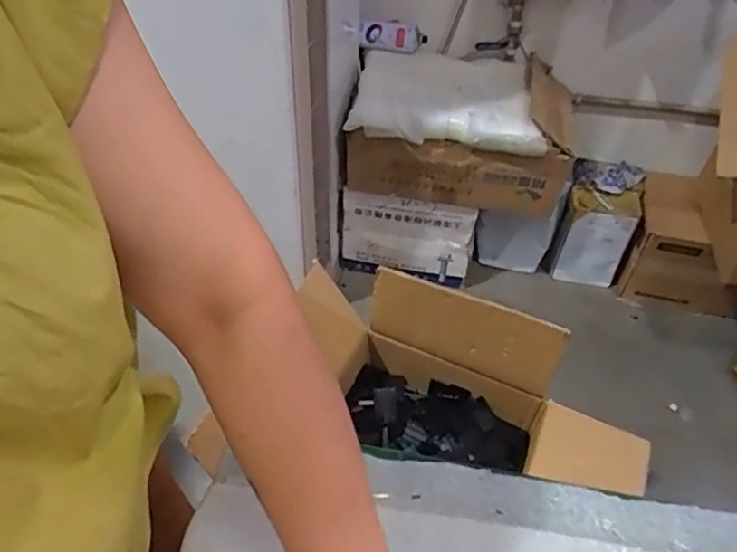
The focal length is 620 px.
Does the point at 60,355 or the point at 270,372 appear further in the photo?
the point at 270,372

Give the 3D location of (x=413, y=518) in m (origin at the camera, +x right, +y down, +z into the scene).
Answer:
(0.032, 0.175, 0.444)

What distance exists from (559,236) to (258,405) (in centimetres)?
145.9

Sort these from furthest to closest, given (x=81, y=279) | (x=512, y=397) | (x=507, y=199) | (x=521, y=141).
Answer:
(x=507, y=199) > (x=521, y=141) > (x=512, y=397) > (x=81, y=279)

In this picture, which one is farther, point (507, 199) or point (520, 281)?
point (520, 281)

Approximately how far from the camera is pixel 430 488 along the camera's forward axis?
0.469 m

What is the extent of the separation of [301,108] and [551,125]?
0.547m

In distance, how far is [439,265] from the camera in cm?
165.2

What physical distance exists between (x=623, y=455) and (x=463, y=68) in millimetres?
958

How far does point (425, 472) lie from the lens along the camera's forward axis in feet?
1.566

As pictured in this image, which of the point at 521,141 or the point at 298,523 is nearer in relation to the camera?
the point at 298,523

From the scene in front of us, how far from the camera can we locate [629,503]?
46.7 centimetres

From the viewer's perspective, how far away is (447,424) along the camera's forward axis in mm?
1007

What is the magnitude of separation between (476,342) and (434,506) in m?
0.508

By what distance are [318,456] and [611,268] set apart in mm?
1499

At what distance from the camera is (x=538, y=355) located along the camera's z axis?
917 mm

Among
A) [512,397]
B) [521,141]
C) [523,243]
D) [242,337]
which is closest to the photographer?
[242,337]

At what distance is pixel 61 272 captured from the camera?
0.218 m

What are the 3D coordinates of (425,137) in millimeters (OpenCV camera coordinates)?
(126, -310, 1372)

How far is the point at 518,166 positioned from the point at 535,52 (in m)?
0.321

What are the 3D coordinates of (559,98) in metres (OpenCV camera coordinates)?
(0.443, -0.412, 1.425)

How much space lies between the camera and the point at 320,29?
3.697 feet

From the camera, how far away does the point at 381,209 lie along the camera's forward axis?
1.558 m
